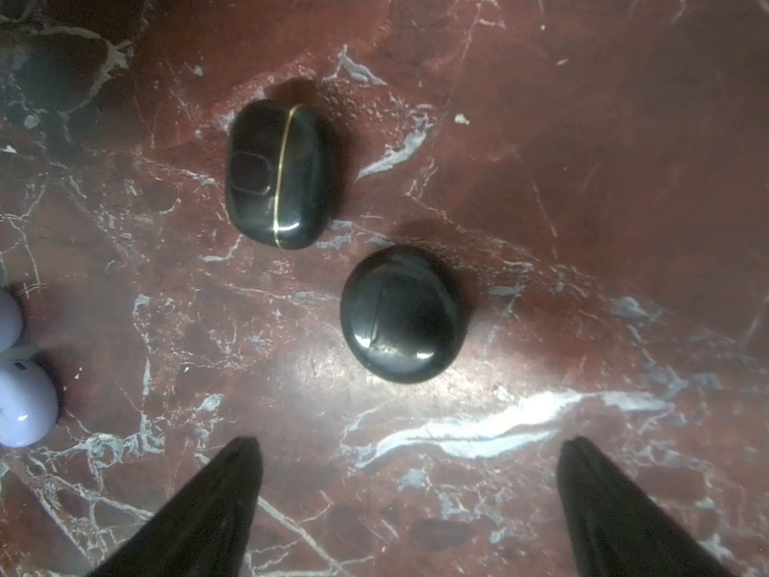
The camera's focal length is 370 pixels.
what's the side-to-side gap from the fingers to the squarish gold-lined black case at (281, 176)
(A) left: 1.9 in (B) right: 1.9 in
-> (A) left: 1.9 in
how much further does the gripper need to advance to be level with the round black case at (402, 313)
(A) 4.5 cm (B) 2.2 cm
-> (A) 4.5 cm
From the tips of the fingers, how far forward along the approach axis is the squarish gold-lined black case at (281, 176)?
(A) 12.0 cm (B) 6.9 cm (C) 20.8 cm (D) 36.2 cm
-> (B) 6.9 cm
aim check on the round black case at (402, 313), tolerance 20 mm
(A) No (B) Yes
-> (B) Yes
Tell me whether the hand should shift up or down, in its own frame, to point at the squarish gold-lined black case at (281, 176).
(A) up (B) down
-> (A) up
